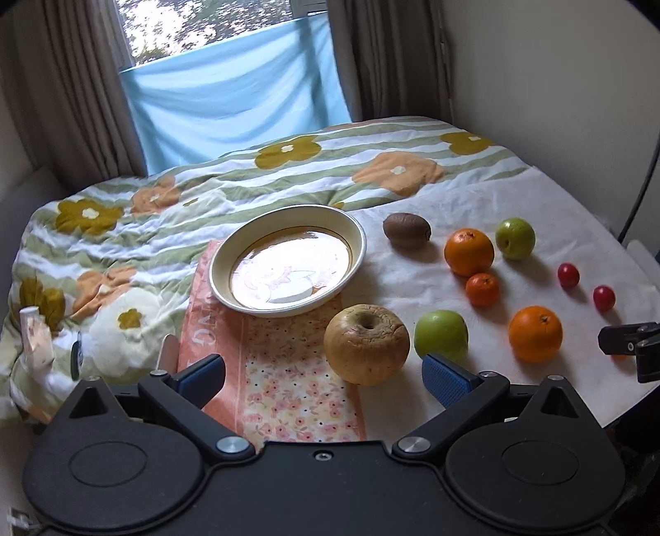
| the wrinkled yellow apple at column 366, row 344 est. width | 69 mm |
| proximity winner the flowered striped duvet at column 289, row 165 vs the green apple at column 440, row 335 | the green apple |
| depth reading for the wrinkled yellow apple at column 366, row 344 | 231 mm |
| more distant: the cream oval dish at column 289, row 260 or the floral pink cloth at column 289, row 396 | the cream oval dish |
